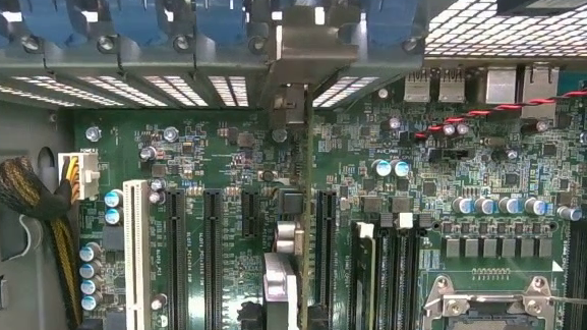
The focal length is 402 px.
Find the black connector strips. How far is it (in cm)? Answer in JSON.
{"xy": [212, 262], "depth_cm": 22.2}
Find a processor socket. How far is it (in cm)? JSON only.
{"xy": [490, 317], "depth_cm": 22.5}
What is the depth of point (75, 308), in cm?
21.7
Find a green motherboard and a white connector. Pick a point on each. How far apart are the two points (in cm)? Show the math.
Green motherboard: pixel (445, 191), depth ≈ 22.1 cm
White connector: pixel (136, 262), depth ≈ 21.1 cm
Gap across the image ≈ 17.1 cm
Depth gap = 22.1 - 21.1 = 1.0 cm
Total distance = √(gap across the image² + depth gap²) = √(17.1² + 1.0²) = 17.1 cm
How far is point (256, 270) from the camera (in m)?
0.223
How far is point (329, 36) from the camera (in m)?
0.106
